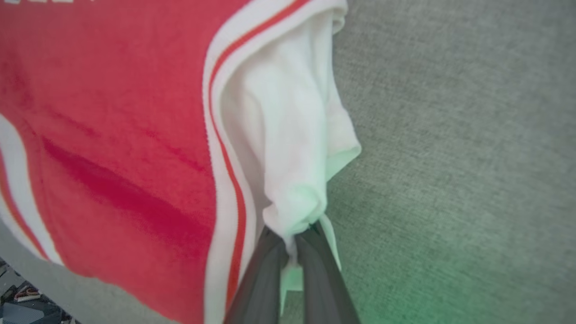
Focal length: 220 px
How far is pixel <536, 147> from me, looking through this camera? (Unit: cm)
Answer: 7.3 cm
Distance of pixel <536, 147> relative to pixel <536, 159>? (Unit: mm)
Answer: 4 mm
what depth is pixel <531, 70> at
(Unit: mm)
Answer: 70 mm
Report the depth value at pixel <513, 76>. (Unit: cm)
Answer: 7.3 cm
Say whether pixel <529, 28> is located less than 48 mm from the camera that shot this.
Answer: no
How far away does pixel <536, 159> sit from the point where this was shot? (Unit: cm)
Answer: 7.3 cm
